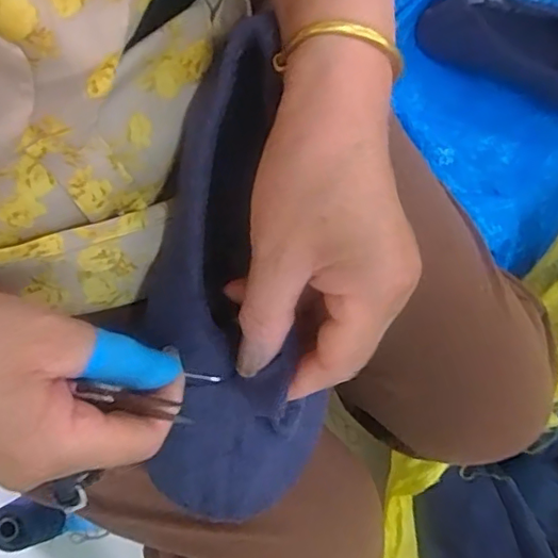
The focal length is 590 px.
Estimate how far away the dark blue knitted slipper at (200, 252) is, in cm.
28.8
